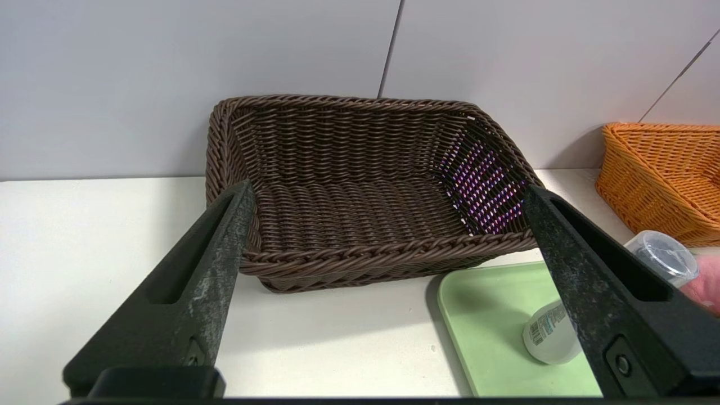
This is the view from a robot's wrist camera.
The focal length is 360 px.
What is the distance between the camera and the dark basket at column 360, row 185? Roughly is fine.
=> ~17 in
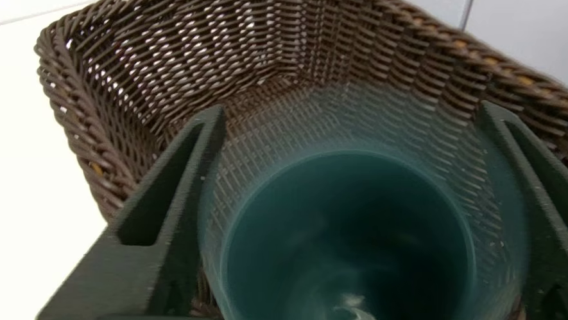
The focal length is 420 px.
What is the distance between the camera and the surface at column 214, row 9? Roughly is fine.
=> ~12 in
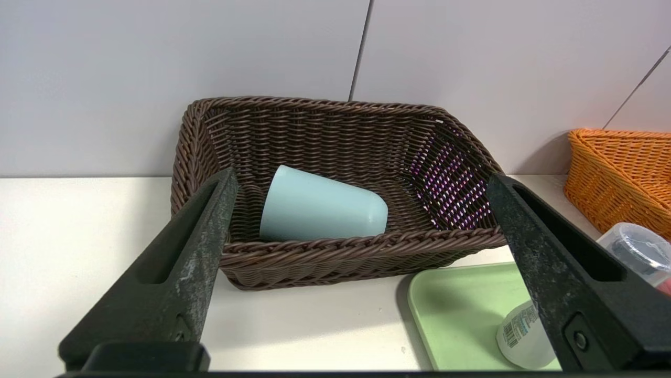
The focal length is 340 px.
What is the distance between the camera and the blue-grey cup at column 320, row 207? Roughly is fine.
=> ~11 in
